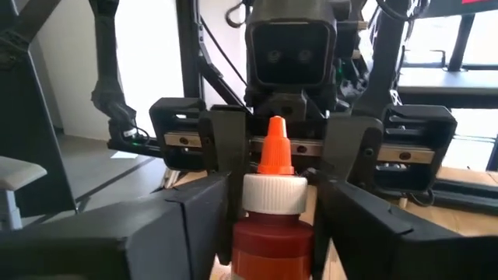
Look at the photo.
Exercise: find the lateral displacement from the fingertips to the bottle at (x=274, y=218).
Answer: 3 mm to the left
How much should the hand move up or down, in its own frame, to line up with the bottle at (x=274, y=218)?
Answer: 3 mm down
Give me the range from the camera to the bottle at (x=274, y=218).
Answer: 92 mm
